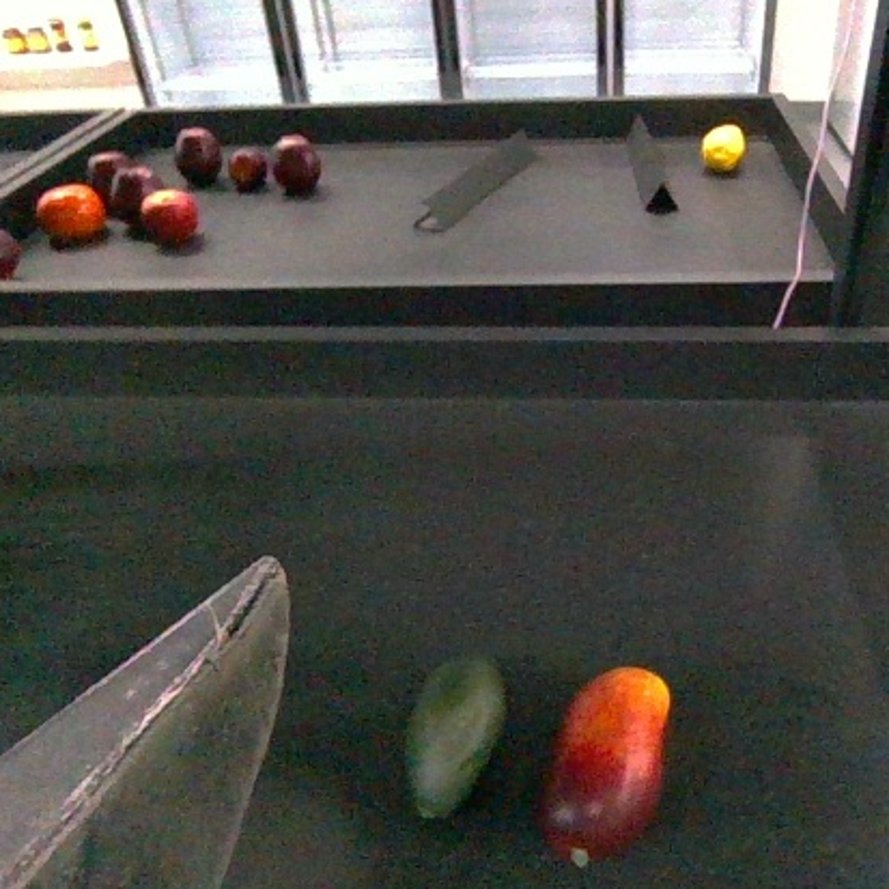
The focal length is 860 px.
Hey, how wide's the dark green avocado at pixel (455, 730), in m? 0.050 m.
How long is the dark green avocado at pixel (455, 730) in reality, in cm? 9.6 cm.
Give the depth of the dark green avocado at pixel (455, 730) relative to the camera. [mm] 492 mm.
